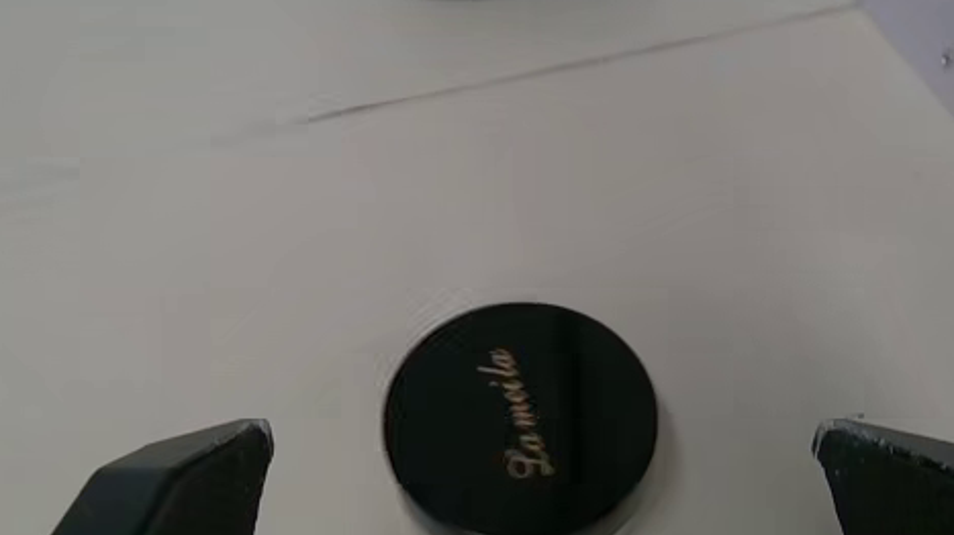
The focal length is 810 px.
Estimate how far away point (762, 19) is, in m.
0.269
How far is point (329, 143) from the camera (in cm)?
25.0
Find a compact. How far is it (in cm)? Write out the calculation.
Location: (519, 407)
Opposite edges: (387, 445), (654, 445)
Size in the image = 654 - 387 = 267 px
Actual size ~ 5.2 cm
Depth = focal length * actual size / size in the image = 810 * 5.2 / 267 = 15.8 cm
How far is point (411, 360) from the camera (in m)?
0.170
